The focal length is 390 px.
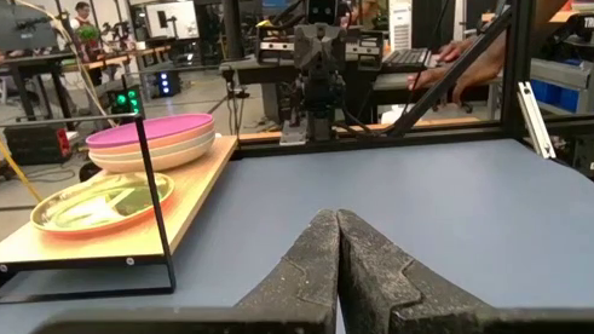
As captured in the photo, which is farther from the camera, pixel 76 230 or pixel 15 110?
pixel 15 110

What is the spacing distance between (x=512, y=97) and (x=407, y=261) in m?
0.767

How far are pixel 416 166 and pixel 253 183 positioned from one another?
271 mm

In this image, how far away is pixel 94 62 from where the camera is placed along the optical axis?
3.695 meters

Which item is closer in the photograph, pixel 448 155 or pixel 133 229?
pixel 133 229

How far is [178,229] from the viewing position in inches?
17.09

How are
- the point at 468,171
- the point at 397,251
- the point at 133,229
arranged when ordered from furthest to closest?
the point at 468,171 > the point at 133,229 > the point at 397,251

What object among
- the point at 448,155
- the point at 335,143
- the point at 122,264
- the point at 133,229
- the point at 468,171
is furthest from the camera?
the point at 335,143

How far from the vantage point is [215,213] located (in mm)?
554

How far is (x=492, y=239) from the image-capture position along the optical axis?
0.421 meters

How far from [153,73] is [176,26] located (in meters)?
0.620

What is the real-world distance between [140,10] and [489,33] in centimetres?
419.0

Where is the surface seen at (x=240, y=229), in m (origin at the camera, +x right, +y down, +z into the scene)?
(-0.073, 0.080, 0.504)

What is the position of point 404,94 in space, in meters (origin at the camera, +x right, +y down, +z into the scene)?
(0.288, -0.192, 1.042)

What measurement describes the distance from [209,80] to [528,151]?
406.1cm

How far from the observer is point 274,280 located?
6.8cm

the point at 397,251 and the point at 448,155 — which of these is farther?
the point at 448,155

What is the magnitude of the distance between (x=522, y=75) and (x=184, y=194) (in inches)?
24.78

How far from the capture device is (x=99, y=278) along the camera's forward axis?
1.400 feet

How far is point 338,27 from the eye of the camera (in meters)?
0.580

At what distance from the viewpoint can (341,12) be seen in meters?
0.601

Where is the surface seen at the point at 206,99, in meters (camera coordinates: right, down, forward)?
(-0.895, -0.664, 3.879)

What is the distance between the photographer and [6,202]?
9.130ft
